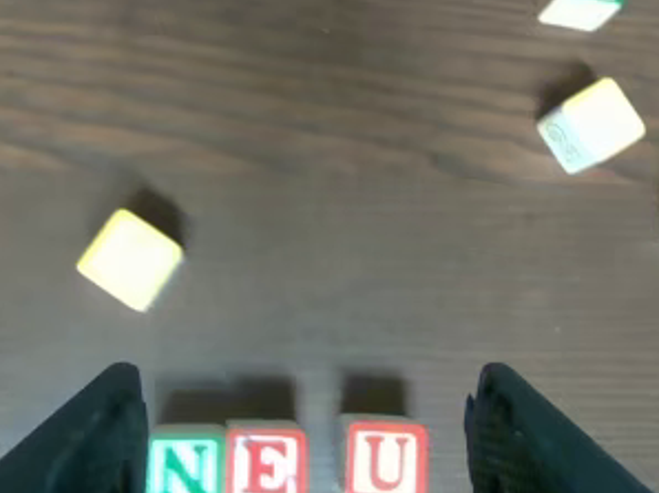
Is the gripper opening of 3 inches too narrow to fit around the yellow block at (131, 259)?
(A) Yes (B) No
B
which way would the yellow block at (131, 259) have to go, left or right, to be in the middle of the frame horizontally?
(A) left (B) right
B
